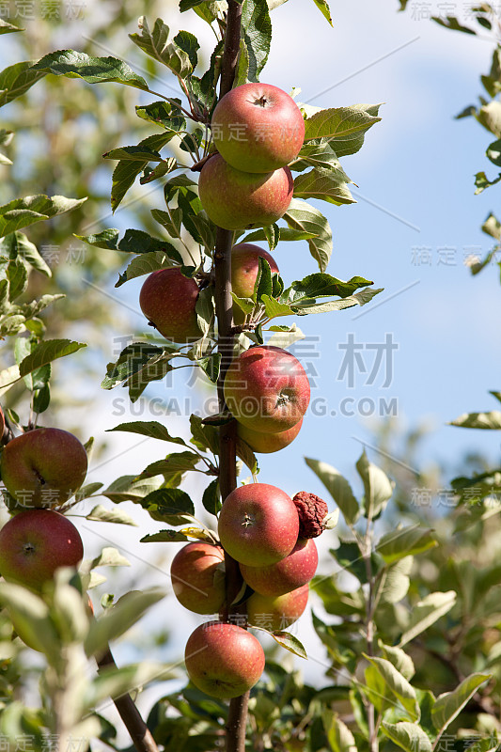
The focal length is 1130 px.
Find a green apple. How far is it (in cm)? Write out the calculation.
Pixel: (243, 195)
Endpoints: (198, 189), (290, 200)
Size in pixels = √((290 - 198)² + (200 - 189)²) = 93 px
True size ≈ 7.3 cm
Distance from the camera = focal length · true size / size in pixels = 1130 · 7.3 / 93 = 88.7 cm
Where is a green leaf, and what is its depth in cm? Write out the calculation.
Pixel: (89, 69)
Endpoints: (39, 60), (144, 79)
Size in pixels = √((144 - 39)² + (79 - 60)²) = 107 px
True size ≈ 8.7 cm
Distance from the camera = focal length · true size / size in pixels = 1130 · 8.7 / 107 = 91.9 cm
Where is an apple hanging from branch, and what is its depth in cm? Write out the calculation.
Pixel: (258, 128)
Endpoints: (213, 113), (302, 143)
Size in pixels = √((302 - 213)² + (143 - 113)²) = 94 px
True size ≈ 7.2 cm
Distance from the camera = focal length · true size / size in pixels = 1130 · 7.2 / 94 = 86.6 cm
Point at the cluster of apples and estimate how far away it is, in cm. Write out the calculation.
Pixel: (262, 568)
Endpoints: (202, 690), (283, 493)
Size in pixels = √((283 - 202)² + (690 - 493)²) = 213 px
True size ≈ 17.2 cm
Distance from the camera = focal length · true size / size in pixels = 1130 · 17.2 / 213 = 91.2 cm
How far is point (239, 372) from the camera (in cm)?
90.9
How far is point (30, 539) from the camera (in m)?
0.96
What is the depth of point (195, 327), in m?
0.98
